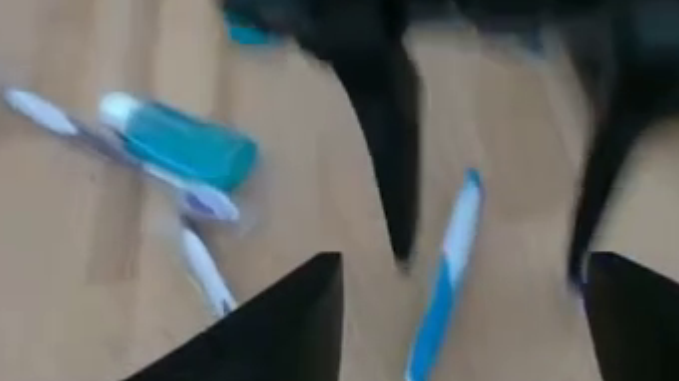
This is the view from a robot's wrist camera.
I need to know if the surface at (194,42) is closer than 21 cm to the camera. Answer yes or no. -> No
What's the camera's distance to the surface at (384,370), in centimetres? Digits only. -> 29.9
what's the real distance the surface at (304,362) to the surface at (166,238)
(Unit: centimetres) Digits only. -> 27.9
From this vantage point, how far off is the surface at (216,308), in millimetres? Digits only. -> 316
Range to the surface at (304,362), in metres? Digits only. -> 0.080
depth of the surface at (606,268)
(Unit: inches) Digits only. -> 3.8
